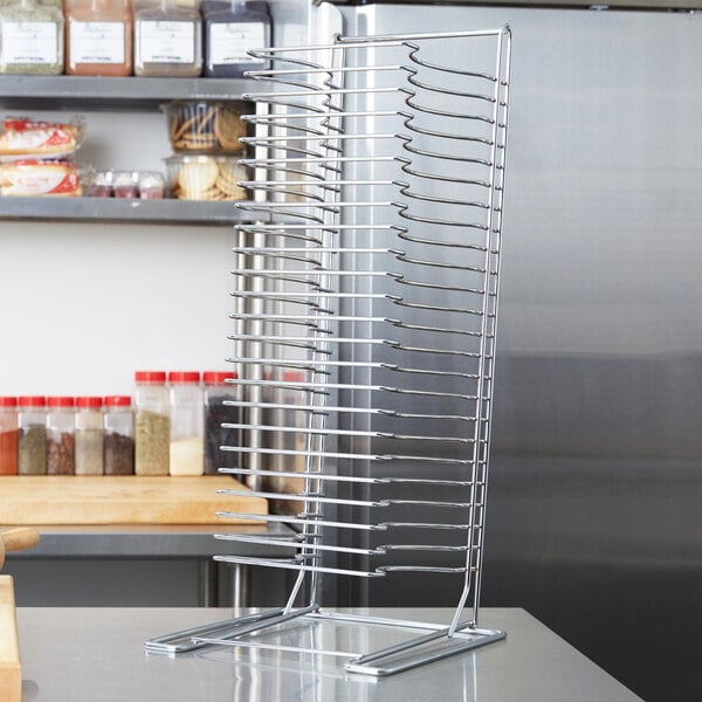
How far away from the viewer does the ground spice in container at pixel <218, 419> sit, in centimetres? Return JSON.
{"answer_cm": 307.2}
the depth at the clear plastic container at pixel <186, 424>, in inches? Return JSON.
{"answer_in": 121.2}
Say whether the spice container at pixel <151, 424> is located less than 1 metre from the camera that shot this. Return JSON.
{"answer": false}
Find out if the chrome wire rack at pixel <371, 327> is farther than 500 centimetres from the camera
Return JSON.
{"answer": false}
